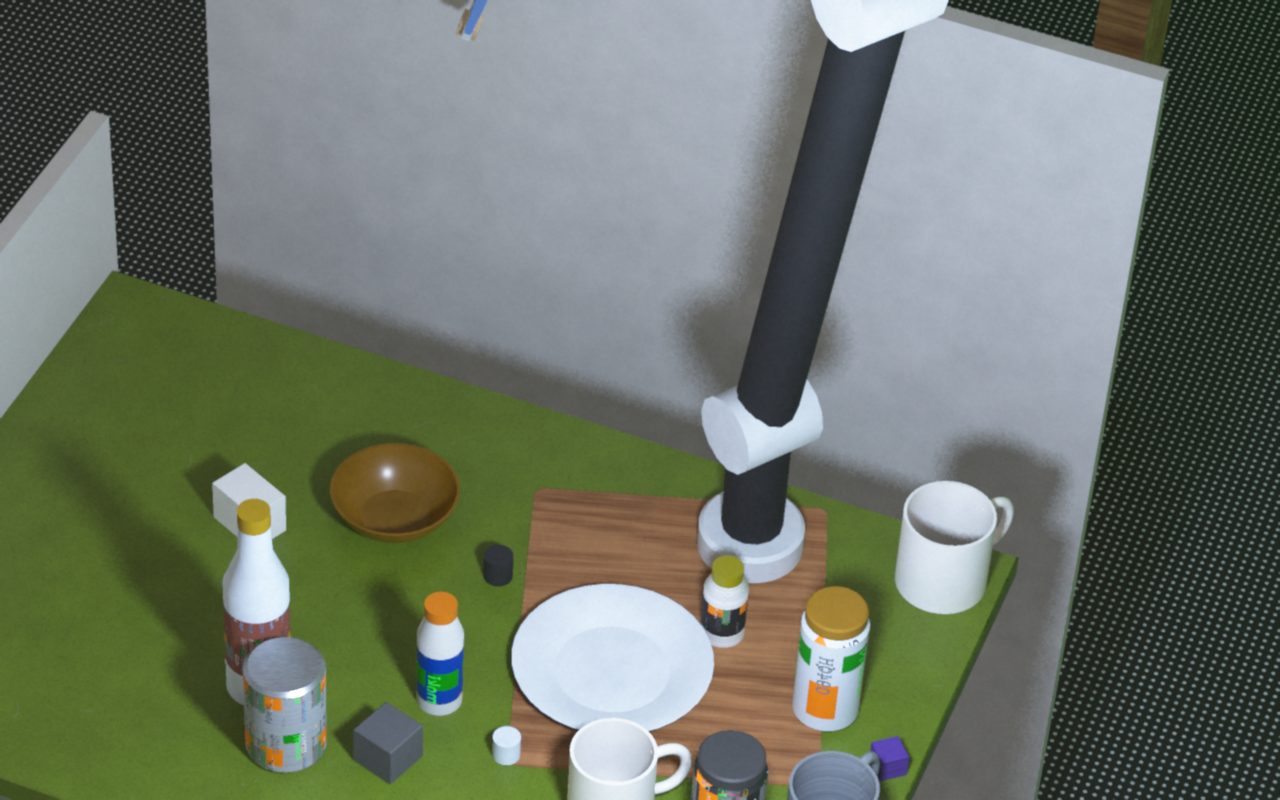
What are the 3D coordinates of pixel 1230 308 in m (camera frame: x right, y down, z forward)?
(0.798, -0.124, 5.339)

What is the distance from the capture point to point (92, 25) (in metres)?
5.66

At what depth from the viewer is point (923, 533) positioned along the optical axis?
381.7 centimetres

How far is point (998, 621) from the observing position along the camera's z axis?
429.7cm

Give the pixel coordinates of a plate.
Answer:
[612,657]

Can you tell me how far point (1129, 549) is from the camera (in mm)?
5005

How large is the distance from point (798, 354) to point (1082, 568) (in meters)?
1.48

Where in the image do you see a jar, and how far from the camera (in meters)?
(831, 659), 3.585 meters

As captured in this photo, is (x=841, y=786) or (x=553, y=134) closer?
(x=841, y=786)

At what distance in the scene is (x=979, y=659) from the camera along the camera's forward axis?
4348mm

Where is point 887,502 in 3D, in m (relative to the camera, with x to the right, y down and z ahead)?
(0.266, 0.110, 4.243)

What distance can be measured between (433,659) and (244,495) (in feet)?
0.98

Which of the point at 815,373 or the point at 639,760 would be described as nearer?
the point at 639,760

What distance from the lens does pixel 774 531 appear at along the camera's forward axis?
3.78 metres

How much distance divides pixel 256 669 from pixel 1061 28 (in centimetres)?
253.9

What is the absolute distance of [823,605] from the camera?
3.58 meters

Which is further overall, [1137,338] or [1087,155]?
[1137,338]

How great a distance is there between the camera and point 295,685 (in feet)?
11.57

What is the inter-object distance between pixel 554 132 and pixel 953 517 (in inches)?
24.17
